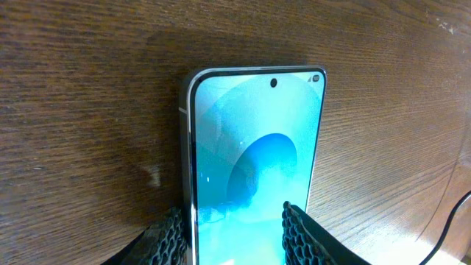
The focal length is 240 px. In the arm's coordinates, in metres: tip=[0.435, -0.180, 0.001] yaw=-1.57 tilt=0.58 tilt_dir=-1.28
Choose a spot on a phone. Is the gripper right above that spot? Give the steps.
Phone: pixel (251, 107)
Where the gripper would land: (231, 215)
Error right in the picture ~ 0.008 m
Error up in the picture ~ 0.043 m
Picture right, in the arm's axes = (cos(yaw), sin(yaw)) = (cos(-1.57), sin(-1.57)) = (0.001, -1.000)
Picture up, in the arm's axes = (-sin(yaw), cos(yaw)) = (1.000, 0.001)
Move = error right * picture right + error up * picture up = 0.008 * (0.001, -1.000) + 0.043 * (1.000, 0.001) = (0.043, -0.008) m
Goal = tip + move = (0.435, -0.180) + (0.043, -0.008) = (0.478, -0.188) m
Length of the move = sqrt(0.043**2 + (-0.008)**2) = 0.044 m
Lined up (within 0.02 m)? 0.044 >= 0.02, so no
